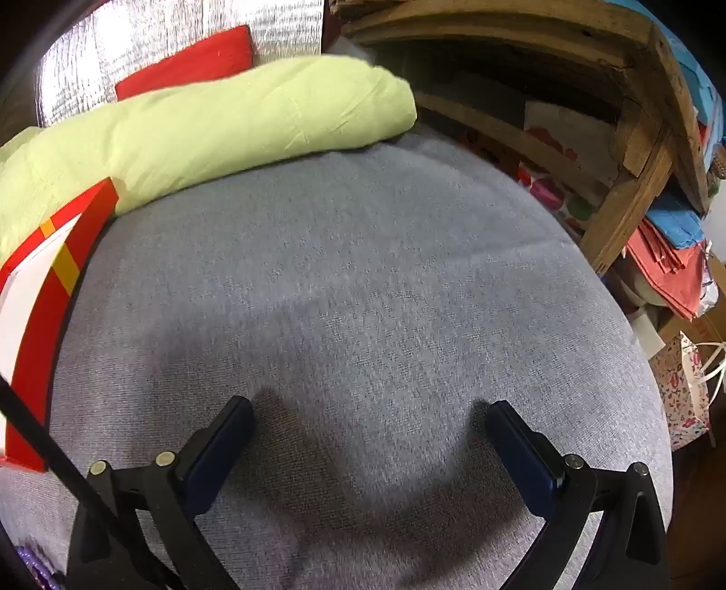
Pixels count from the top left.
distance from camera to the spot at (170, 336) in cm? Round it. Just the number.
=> 13
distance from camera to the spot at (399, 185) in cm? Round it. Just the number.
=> 24
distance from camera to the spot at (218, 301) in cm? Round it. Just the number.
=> 15
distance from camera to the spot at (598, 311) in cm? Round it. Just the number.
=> 17
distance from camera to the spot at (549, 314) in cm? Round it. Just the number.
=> 16
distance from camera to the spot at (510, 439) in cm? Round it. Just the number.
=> 9
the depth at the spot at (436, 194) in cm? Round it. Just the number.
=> 23
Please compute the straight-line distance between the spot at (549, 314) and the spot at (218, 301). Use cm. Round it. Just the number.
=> 21
